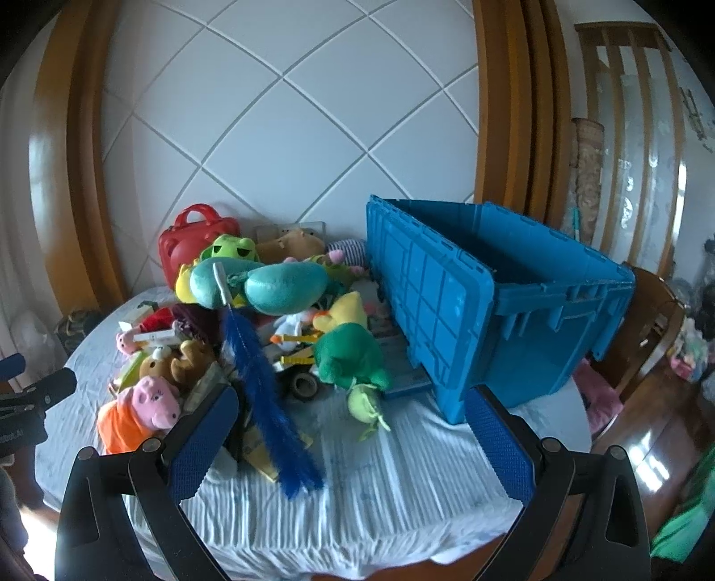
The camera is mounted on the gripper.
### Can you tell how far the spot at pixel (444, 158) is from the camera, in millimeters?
915 mm

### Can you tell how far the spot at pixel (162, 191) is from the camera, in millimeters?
783 mm

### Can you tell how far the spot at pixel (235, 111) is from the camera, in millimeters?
714 mm

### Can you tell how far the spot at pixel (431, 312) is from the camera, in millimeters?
375 mm

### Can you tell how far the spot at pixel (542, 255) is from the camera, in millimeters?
552 mm

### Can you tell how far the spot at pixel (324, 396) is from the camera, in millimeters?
493 mm

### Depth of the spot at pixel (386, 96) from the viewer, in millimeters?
771 mm

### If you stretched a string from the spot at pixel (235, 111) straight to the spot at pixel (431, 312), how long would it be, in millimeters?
918 mm

